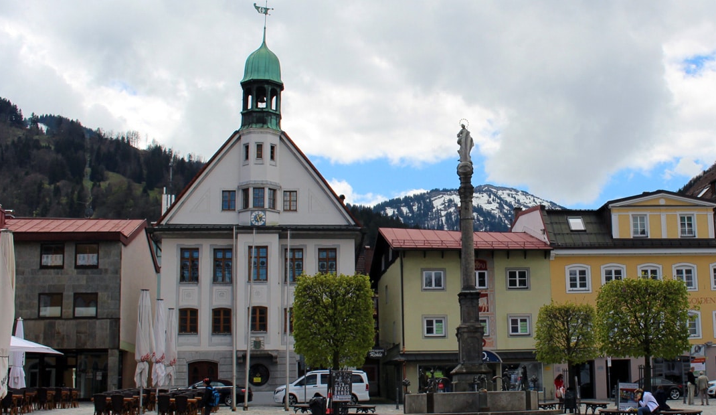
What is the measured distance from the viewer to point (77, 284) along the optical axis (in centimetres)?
4760

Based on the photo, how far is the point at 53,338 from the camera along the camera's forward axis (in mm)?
46913

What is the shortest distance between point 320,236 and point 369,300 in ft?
34.3

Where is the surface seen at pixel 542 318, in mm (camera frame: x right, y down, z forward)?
(9195, 5525, 43811)

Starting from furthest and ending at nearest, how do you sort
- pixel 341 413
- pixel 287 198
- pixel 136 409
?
1. pixel 287 198
2. pixel 136 409
3. pixel 341 413

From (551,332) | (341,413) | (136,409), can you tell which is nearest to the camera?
(341,413)

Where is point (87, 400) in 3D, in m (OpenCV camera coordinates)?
(-14.77, 10.56, 47.64)

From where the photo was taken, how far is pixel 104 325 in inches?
1854

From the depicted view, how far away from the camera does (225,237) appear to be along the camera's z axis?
49696 millimetres

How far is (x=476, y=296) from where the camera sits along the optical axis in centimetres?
3068

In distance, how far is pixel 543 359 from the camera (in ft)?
144

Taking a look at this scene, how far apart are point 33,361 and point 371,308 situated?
2050 centimetres

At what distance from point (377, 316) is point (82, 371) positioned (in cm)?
2041

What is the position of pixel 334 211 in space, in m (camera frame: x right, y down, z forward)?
(-1.34, 0.21, 50.70)

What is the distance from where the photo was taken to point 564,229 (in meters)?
52.8

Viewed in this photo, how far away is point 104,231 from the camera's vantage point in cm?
4822

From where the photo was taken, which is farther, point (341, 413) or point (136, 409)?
point (136, 409)

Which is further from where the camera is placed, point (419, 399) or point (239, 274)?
point (239, 274)

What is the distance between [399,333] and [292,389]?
10701mm

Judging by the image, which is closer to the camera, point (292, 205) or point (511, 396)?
point (511, 396)

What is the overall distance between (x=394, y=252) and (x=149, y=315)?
24724 mm

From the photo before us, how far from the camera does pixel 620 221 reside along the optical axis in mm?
52525

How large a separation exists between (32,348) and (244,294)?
1817 centimetres
